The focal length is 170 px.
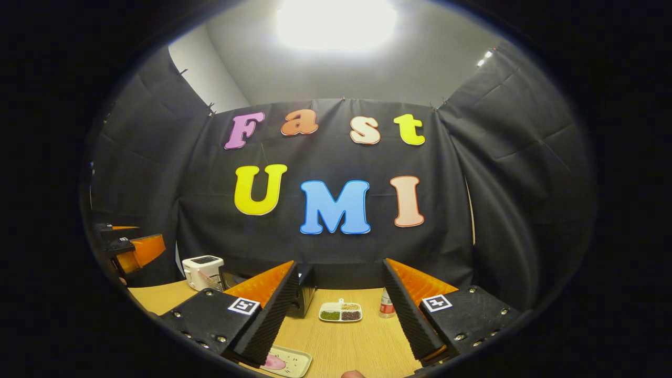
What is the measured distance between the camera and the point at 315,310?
1.694 ft

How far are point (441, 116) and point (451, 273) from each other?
48.44 inches

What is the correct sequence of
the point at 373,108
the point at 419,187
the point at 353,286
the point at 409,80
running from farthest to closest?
the point at 409,80
the point at 373,108
the point at 419,187
the point at 353,286

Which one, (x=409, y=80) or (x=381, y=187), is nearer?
(x=381, y=187)

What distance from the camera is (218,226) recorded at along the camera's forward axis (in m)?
0.780

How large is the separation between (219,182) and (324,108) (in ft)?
2.965

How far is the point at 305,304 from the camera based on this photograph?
0.450 metres

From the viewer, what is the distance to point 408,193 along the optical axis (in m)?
0.844

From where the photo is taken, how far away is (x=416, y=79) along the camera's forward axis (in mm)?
1837

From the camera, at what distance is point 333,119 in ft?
3.339

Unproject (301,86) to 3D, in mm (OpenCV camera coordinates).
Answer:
(-569, -1928, 2128)

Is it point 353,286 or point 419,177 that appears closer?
point 353,286

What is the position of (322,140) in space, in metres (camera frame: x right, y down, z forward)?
(-0.090, -0.353, 0.951)

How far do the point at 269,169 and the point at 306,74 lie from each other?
213.3 cm

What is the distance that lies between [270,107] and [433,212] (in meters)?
1.384

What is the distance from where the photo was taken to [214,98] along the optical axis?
1532mm

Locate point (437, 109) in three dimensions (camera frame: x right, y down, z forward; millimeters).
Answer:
(821, -780, 1040)

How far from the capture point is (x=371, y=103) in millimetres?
1093

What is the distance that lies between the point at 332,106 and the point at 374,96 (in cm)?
180.9

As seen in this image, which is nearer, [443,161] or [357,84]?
[443,161]

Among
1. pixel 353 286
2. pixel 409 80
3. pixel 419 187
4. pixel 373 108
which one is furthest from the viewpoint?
pixel 409 80

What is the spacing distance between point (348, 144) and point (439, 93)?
2.594m

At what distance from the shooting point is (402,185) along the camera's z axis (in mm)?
860
